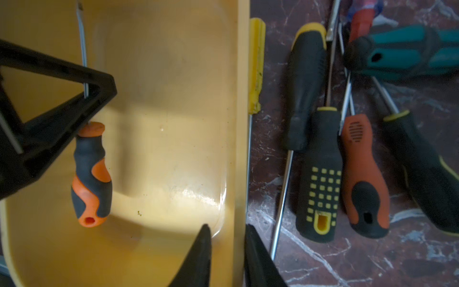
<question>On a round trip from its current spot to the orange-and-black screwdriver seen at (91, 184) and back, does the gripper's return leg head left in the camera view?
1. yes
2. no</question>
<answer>2</answer>
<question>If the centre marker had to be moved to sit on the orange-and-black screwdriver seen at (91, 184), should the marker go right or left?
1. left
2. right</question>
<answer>1</answer>
